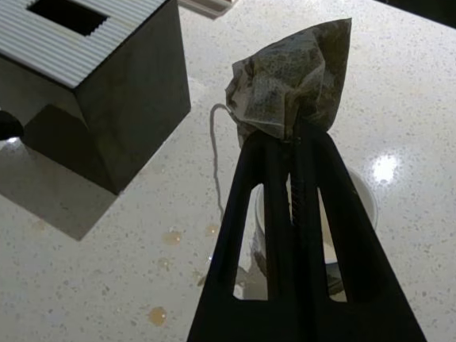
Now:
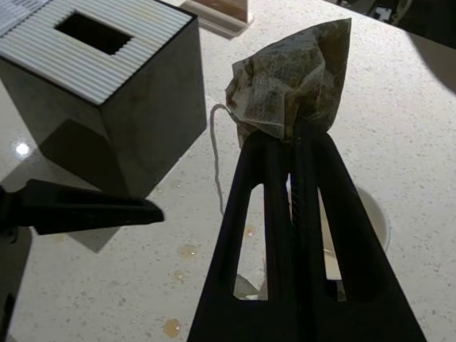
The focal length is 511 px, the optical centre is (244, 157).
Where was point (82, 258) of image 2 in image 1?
[64, 247]
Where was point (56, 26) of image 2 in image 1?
[29, 7]
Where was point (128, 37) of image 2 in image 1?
[103, 17]
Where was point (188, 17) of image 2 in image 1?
out of view
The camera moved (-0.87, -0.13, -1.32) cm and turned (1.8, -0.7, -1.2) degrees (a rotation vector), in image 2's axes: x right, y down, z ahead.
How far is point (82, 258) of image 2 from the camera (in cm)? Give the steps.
Same point in image 1: (64, 247)
Lens distortion: small
Corrected for the turn = (64, 247) rotated by (-1.8, 0.7, 1.2) degrees = (68, 259)
Disparity in x = 68 − 82 = -14 px
Pixels from centre = 68 − 244 = -176 px
Depth = (focal length × move right − pixels from centre × move ahead) ÷ disparity = (511 × (-0.87) − (-176) × (-1.32)) ÷ (-14) = (-444.57 − 232.32) ÷ (-14) = -676.89 ÷ (-14) = 48.3 cm
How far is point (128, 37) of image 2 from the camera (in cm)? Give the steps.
Same point in image 1: (103, 17)
Lens distortion: small
Corrected for the turn = (103, 17) rotated by (-1.8, 0.7, 1.2) degrees = (114, 32)
Disparity in x = 114 − 128 = -14 px
Pixels from centre = 114 − 244 = -130 px
Depth = (focal length × move right − pixels from centre × move ahead) ÷ disparity = (511 × (-0.87) − (-130) × (-1.32)) ÷ (-14) = (-444.57 − 171.6) ÷ (-14) = -616.17 ÷ (-14) = 44.0 cm
